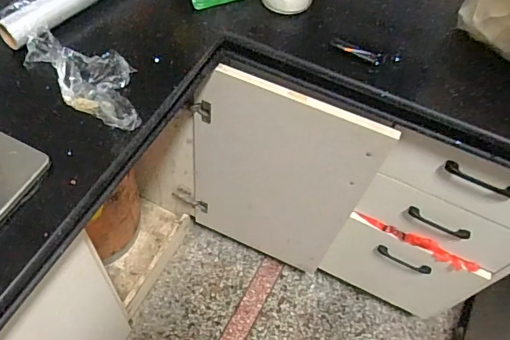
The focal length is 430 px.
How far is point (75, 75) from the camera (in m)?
0.631
